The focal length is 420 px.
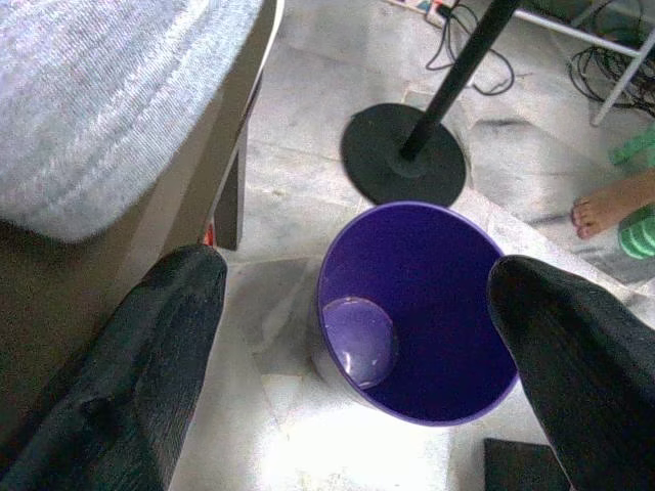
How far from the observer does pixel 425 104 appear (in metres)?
1.003

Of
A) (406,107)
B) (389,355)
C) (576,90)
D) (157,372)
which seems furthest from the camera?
(576,90)

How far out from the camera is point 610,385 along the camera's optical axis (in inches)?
2.42

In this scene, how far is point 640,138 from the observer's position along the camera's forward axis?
3.386 feet

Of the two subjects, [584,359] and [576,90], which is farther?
[576,90]

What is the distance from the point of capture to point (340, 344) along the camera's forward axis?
0.745 metres

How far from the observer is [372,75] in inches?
39.14

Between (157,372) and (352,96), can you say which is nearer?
(157,372)

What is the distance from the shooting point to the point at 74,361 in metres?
0.061

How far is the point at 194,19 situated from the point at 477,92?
110.0cm

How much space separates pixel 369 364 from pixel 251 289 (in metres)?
0.252

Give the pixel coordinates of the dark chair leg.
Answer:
[231, 188]

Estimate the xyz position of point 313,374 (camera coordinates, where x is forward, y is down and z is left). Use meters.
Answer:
(0.730, 0.227, 0.029)

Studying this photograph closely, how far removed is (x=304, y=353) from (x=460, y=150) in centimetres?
57.1

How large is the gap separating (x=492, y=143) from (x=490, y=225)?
0.224 m

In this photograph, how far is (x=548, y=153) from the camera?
1.047 m

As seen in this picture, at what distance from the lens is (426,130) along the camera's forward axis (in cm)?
81.9

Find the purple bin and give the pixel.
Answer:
(425,306)

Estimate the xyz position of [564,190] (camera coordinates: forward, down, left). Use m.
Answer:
(1.019, -0.134, -0.574)
